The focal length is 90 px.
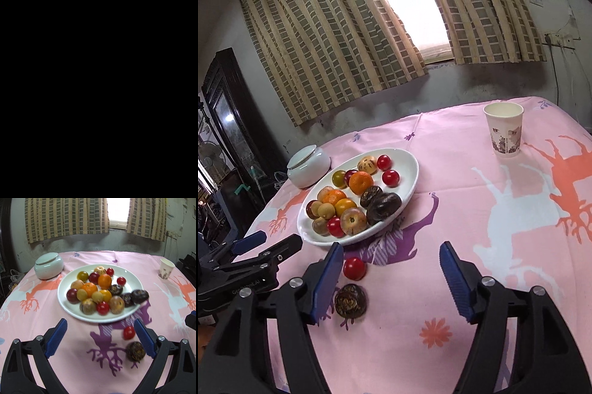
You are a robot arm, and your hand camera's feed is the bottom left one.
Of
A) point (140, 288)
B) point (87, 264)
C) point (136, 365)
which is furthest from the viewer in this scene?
point (87, 264)

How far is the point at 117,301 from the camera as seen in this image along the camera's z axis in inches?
8.14

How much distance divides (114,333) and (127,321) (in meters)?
0.048

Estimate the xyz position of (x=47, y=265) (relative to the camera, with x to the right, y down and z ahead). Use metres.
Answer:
(-0.198, -0.119, 0.310)

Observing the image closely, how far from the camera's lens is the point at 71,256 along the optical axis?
0.472m

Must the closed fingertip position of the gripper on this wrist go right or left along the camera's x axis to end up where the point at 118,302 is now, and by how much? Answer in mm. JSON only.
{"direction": "right", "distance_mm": 44}

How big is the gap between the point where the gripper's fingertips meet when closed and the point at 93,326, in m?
0.088

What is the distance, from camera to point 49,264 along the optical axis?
31.4 centimetres

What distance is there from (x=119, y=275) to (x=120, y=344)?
24.3 cm

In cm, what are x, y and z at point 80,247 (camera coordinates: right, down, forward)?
(-19.3, -53.2, 89.9)

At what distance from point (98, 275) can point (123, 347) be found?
218 millimetres

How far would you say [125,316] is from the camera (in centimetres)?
18.4

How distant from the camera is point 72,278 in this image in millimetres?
314

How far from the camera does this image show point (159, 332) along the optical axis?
182 mm

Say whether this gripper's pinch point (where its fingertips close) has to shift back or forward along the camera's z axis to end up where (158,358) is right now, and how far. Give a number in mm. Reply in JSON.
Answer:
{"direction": "back", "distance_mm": 87}

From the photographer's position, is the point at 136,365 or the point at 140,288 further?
the point at 140,288

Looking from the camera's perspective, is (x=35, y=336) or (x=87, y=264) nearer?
(x=35, y=336)

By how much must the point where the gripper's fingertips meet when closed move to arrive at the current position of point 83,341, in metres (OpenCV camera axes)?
(-0.035, 0.068, 0.050)

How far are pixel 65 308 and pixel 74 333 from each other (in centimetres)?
6.2

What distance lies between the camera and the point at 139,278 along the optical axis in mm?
338

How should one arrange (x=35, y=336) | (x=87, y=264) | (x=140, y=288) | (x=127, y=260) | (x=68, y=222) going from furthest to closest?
(x=68, y=222), (x=127, y=260), (x=87, y=264), (x=140, y=288), (x=35, y=336)

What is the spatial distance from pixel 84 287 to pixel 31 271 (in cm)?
38.2

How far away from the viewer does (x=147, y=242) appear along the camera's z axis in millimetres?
824

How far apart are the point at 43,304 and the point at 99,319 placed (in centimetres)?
18.1

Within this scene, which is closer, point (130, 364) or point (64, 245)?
point (130, 364)

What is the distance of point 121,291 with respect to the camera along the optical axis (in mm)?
253

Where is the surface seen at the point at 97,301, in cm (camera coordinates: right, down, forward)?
(-0.2, 1.2, 20.4)
